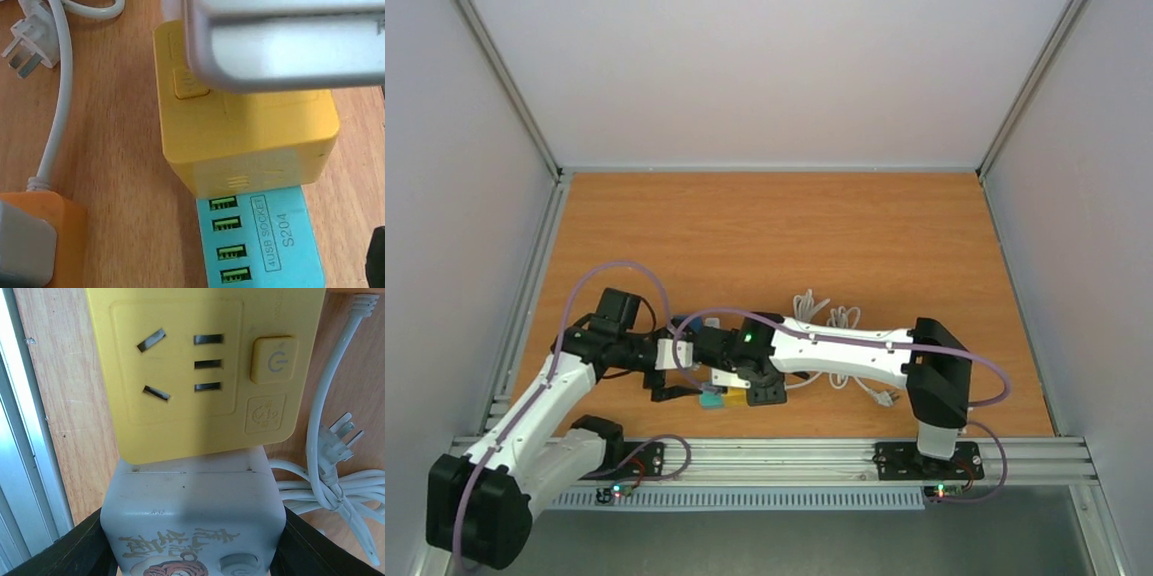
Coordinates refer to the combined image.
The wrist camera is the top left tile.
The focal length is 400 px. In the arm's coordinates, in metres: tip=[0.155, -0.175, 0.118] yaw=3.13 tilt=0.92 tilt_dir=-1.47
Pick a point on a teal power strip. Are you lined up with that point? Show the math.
Teal power strip: at (274, 257)
Where the gripper would land, going straight down: (211, 272)
Offset right in the image ≈ 0.028 m
Offset up in the image ≈ 0.005 m
Image right, in the arm's axes = (cos(yaw), sin(yaw)) = (cos(3.13), sin(3.13)) = (-1.000, 0.012)
Image up, in the arm's axes = (-sin(yaw), cos(yaw)) = (-0.012, -1.000)
Move = offset right * image right + offset up * image up = 0.028 * (-1.000, 0.012) + 0.005 * (-0.012, -1.000) = (-0.028, -0.005) m
Goal = tip + move = (0.155, -0.175) + (-0.028, -0.005) = (0.127, -0.180) m
Length of the move = sqrt((-0.028)^2 + (-0.005)^2) = 0.028 m
Lined up (within 0.02 m)? 0.028 >= 0.02, so no
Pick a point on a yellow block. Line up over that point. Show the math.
Yellow block: at (249, 136)
Where the gripper would land, going straight down: (211, 272)
Offset right in the image ≈ 0.019 m
Offset up in the image ≈ 0.038 m
Image right, in the arm's axes = (cos(yaw), sin(yaw)) = (cos(3.13), sin(3.13)) = (-1.000, 0.012)
Image up, in the arm's axes = (-sin(yaw), cos(yaw)) = (-0.012, -1.000)
Move = offset right * image right + offset up * image up = 0.019 * (-1.000, 0.012) + 0.038 * (-0.012, -1.000) = (-0.019, -0.038) m
Goal = tip + move = (0.155, -0.175) + (-0.019, -0.038) = (0.136, -0.213) m
Length of the move = sqrt((-0.019)^2 + (-0.038)^2) = 0.042 m
Lined up before moving (within 0.02 m)? 0.042 >= 0.02, so no
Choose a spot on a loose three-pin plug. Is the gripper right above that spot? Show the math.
Loose three-pin plug: at (20, 55)
Where the gripper would land, going straight down: (211, 272)
Offset right in the image ≈ -0.121 m
Offset up in the image ≈ 0.130 m
Image right, in the arm's axes = (cos(yaw), sin(yaw)) = (cos(3.13), sin(3.13)) = (-1.000, 0.012)
Image up, in the arm's axes = (-sin(yaw), cos(yaw)) = (-0.012, -1.000)
Move = offset right * image right + offset up * image up = -0.121 * (-1.000, 0.012) + 0.130 * (-0.012, -1.000) = (0.119, -0.131) m
Goal = tip + move = (0.155, -0.175) + (0.119, -0.131) = (0.274, -0.306) m
Length of the move = sqrt(0.119^2 + (-0.131)^2) = 0.177 m
Lined up (within 0.02 m)? 0.177 >= 0.02, so no
